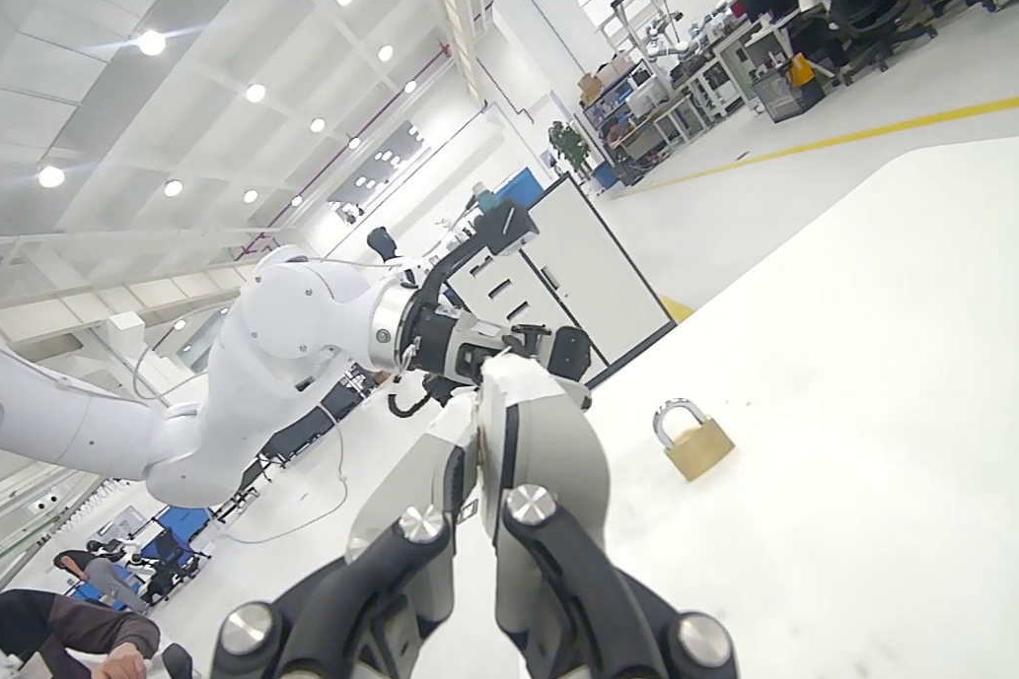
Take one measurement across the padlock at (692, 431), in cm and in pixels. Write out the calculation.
Physical size ≈ 4.3 cm
Endpoints: (666, 452), (709, 419)
Size in pixels = √((709 − 666)² + (452 − 419)²) = 54 px
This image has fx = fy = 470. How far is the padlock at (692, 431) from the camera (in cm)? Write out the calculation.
Distance from the camera = focal length × physical size ÷ size in pixels = 470 × 4.3 ÷ 54 = 37.4 cm
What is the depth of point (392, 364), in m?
0.357
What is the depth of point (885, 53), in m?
3.031
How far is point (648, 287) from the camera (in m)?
2.322
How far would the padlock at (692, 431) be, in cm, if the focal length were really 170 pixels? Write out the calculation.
Distance from the camera = focal length × physical size ÷ size in pixels = 170 × 4.3 ÷ 54 = 13.5 cm
